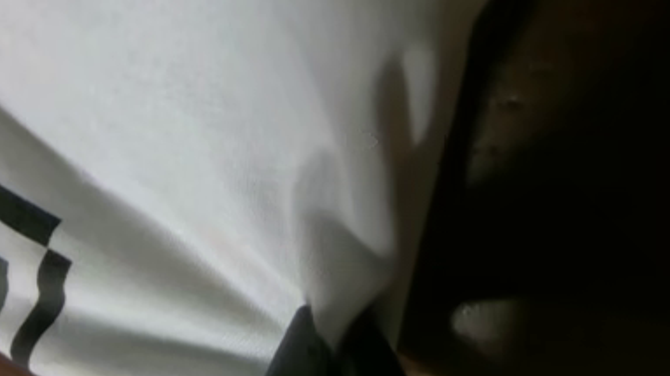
How far from the camera would you say the spot at (172,189) is? Answer in m.
0.124m.
How far from the camera would you say the fabric at (177,37) is? Answer in m.
0.110m.
How far from the camera would you say the spot at (586,154) is? Answer in m.
0.075m.
How far from the camera would you say the spot at (210,242) is? Answer in m.
0.121m.
How far from the camera would you say the spot at (371,236) is? Answer in m.
0.095m.
How far from the camera would you say the spot at (413,366) is? Answer in m.
0.100m.
